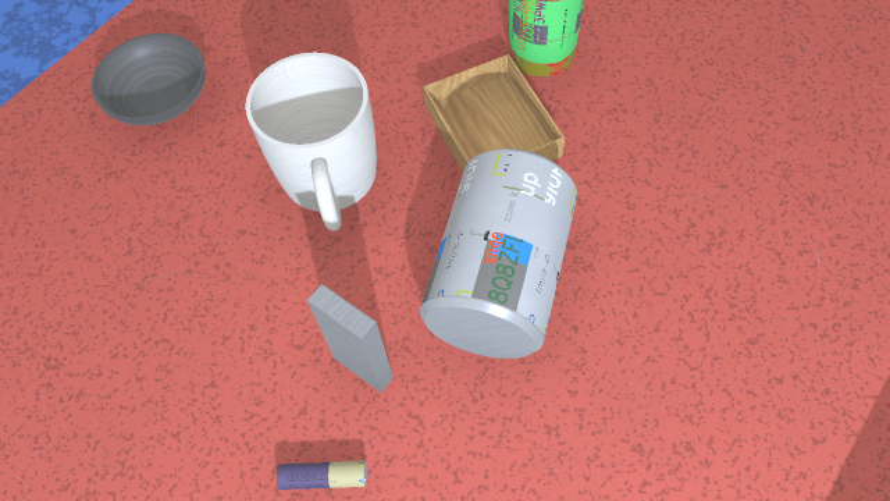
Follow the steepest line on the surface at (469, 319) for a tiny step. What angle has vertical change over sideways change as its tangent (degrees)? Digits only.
90
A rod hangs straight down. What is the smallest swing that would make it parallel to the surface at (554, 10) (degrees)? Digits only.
0
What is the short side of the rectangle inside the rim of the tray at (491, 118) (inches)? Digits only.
3
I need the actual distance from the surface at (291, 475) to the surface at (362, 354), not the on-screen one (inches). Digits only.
3
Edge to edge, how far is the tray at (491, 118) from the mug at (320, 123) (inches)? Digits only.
2
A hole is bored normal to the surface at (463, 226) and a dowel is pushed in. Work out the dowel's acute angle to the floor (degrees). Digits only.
52
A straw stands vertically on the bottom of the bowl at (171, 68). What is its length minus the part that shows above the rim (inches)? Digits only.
1
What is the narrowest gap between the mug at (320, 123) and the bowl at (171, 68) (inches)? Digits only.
3
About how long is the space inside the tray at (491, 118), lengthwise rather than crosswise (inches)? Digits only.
3
